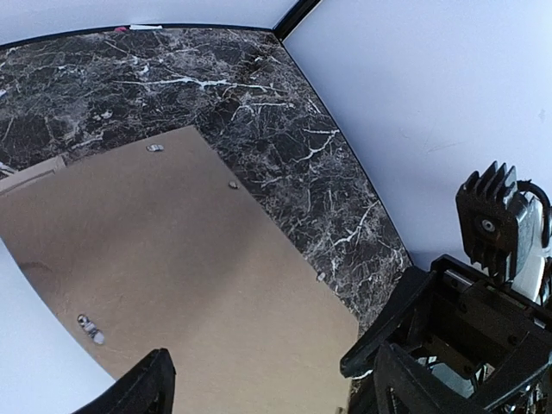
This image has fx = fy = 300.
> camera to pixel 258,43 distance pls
0.579 metres.
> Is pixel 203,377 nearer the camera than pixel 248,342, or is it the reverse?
Pixel 203,377.
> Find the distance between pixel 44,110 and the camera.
0.282 metres.
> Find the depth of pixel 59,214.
0.260 metres.
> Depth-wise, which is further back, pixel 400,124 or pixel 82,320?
Pixel 400,124.
